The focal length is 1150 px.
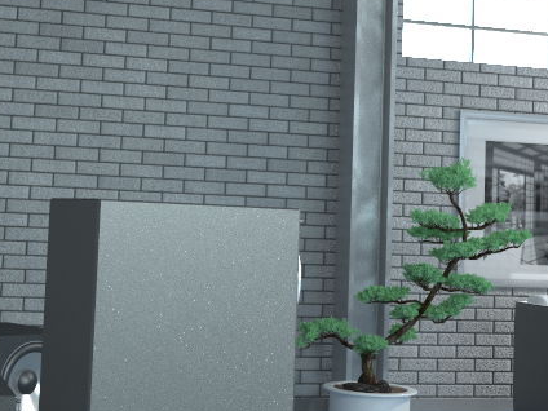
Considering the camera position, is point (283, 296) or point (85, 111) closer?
point (283, 296)

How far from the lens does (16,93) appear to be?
588cm

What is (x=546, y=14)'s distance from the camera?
7.16 m

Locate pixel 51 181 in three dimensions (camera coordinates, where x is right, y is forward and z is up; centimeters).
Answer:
(-117, 594, 12)

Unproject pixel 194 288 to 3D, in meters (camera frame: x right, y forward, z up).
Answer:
(-0.08, 1.23, -0.09)

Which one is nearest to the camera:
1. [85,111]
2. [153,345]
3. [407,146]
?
[153,345]

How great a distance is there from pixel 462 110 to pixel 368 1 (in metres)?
0.90

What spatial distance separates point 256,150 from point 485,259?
1.51m

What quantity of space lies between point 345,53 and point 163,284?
5.23 meters

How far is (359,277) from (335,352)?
0.43m

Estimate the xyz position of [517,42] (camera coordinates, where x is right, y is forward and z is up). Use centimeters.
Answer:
(149, 710, 101)

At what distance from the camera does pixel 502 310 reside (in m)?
6.83

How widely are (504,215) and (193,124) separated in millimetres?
1785

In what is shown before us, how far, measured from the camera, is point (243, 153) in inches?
248

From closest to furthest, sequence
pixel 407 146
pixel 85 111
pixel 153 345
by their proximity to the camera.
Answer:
pixel 153 345
pixel 85 111
pixel 407 146

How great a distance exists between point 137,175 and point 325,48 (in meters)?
1.30

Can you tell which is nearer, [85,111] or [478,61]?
[85,111]

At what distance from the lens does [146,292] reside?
120 centimetres

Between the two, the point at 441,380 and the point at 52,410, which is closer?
the point at 52,410

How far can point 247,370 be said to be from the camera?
49.5 inches

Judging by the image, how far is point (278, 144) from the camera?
637 centimetres

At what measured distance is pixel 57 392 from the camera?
4.11ft

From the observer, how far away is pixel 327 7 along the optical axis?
6.47 meters
